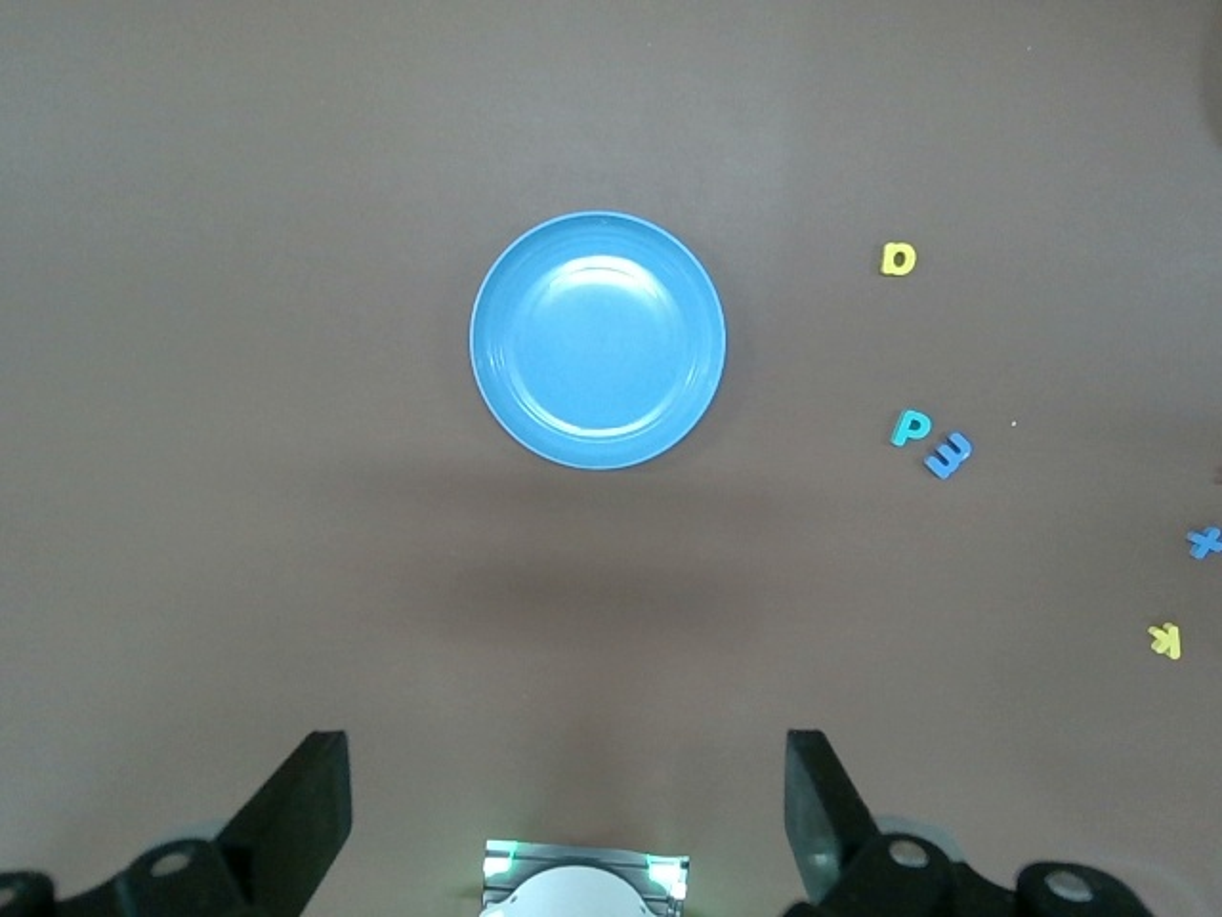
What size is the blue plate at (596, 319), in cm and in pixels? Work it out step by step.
Real size ≈ 19.6 cm
Edges: (597, 213), (597, 469)
Size in the image = 469 − 213 = 256 px
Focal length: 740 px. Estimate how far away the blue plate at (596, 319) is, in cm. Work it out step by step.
Depth = focal length × real size ÷ size in the image = 740 × 19.6 ÷ 256 = 56.7 cm
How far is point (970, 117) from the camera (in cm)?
55.7
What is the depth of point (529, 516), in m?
0.623
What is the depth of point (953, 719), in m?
0.665
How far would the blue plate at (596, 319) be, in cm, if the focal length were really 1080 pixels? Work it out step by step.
Depth = focal length × real size ÷ size in the image = 1080 × 19.6 ÷ 256 = 82.7 cm
